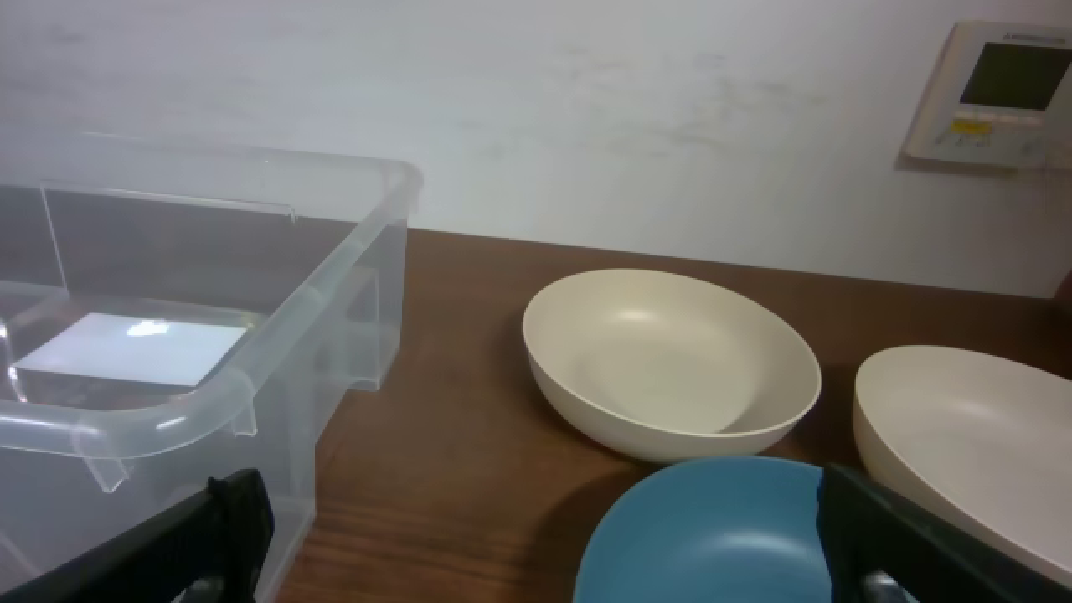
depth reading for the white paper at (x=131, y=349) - 387 mm
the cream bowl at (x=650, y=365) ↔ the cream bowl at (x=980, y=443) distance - 230 mm
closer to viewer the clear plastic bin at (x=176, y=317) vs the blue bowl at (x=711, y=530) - the blue bowl
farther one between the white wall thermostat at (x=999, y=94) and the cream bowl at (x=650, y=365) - the white wall thermostat
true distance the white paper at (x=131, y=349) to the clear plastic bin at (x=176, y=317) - 44 mm
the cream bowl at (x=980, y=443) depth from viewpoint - 374 mm
